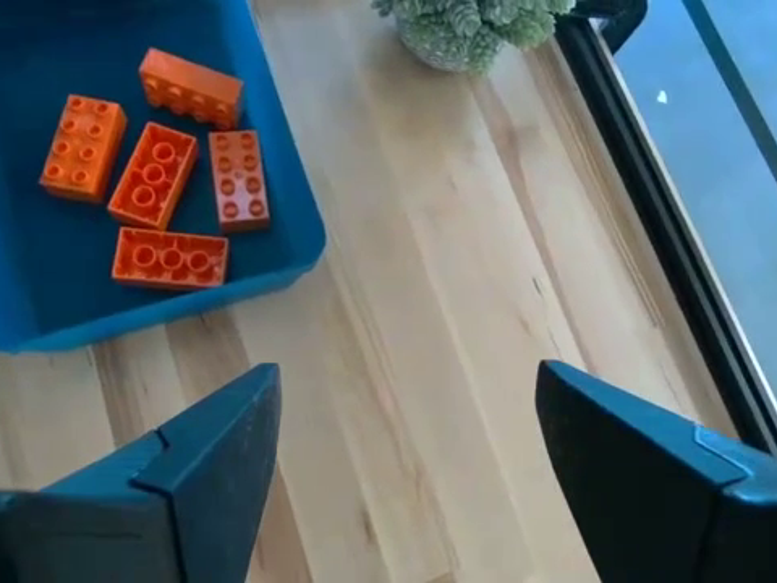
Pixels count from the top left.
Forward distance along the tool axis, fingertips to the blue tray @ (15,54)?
29.6 cm
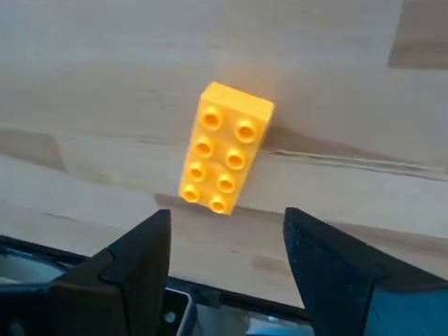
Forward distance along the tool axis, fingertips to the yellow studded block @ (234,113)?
4.1 cm
